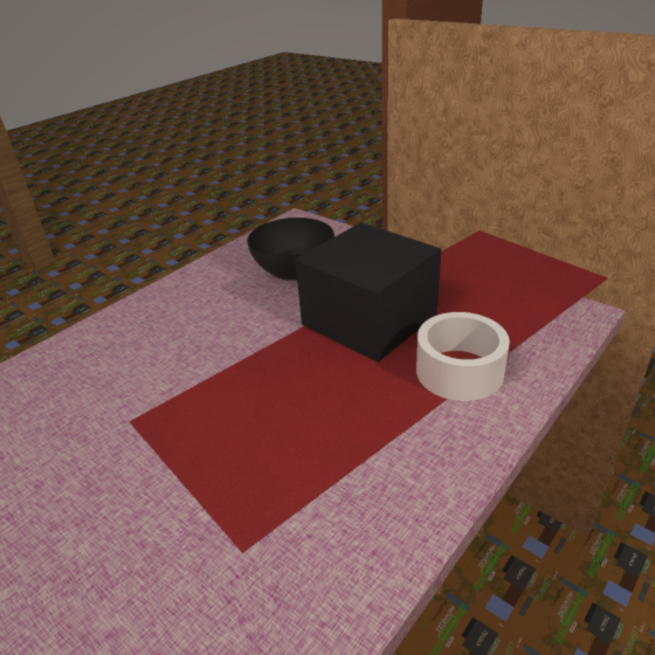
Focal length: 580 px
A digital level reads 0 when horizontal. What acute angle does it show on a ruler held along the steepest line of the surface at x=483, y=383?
90 deg
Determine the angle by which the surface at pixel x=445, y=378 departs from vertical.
0 deg
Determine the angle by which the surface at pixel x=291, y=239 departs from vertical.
33 deg
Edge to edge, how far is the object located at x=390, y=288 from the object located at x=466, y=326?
3.3 cm
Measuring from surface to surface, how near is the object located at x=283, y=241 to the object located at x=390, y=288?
4.7 cm
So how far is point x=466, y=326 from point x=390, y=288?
10.3 cm
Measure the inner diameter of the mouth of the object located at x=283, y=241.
12.2 cm
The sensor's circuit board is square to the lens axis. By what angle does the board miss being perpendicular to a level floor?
36 deg
